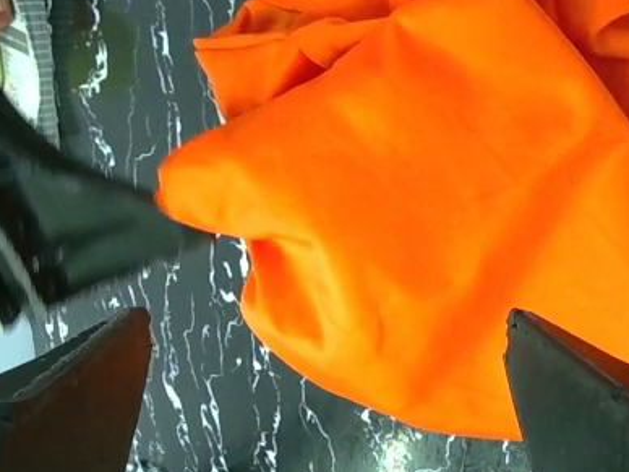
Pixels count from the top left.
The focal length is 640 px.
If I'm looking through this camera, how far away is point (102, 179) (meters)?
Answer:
0.285 m.
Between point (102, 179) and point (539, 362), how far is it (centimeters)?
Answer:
21.8 cm.
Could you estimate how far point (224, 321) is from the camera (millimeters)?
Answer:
443 mm.
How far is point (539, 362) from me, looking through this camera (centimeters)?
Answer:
12.4 cm.
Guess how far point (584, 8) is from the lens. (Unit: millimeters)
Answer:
187 mm.
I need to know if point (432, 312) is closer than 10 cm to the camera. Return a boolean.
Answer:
False
